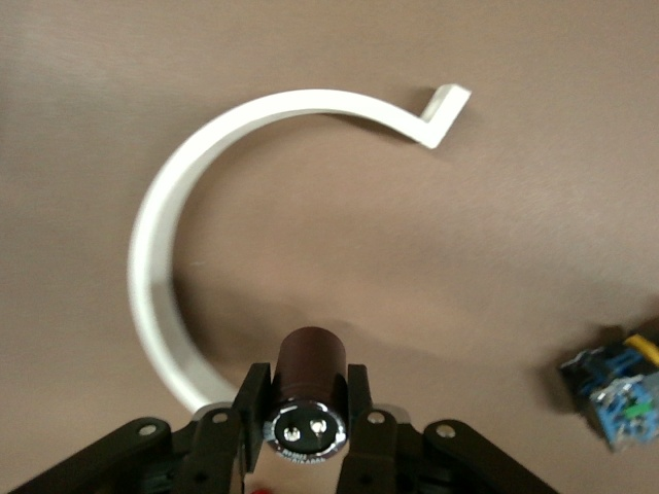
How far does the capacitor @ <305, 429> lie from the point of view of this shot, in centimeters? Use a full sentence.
The range from the camera to the capacitor @ <305, 429> is 12.8 cm.
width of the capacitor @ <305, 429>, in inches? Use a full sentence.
The width across the capacitor @ <305, 429> works out to 1.0 in.
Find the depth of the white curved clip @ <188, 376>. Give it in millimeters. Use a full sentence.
The white curved clip @ <188, 376> has a depth from the camera of 179 mm.
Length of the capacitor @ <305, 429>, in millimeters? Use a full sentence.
End to end, the capacitor @ <305, 429> spans about 50 mm.
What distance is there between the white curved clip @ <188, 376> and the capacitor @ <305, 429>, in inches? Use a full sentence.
distance from the white curved clip @ <188, 376> to the capacitor @ <305, 429> is roughly 3.0 in
